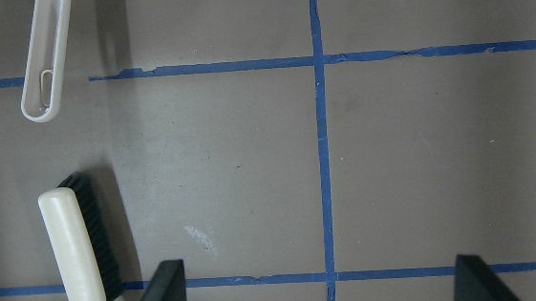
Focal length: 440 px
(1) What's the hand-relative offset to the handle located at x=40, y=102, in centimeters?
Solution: Left by 23.6 centimetres, up by 3.5 centimetres and forward by 25.3 centimetres
